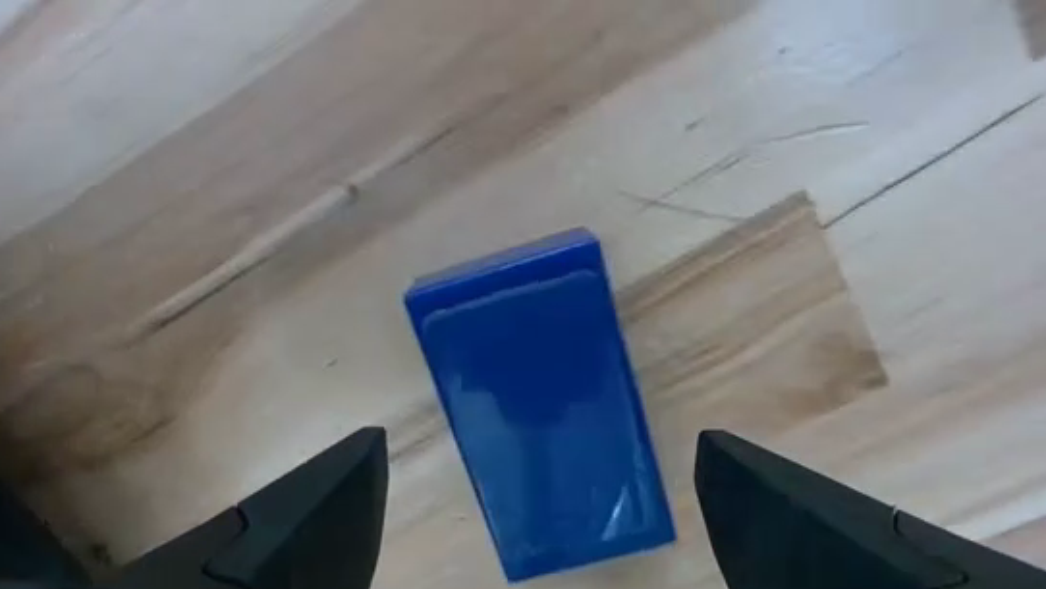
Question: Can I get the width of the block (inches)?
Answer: My estimate is 1.3 in.

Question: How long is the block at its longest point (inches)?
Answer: Somewhere around 2.5 in.

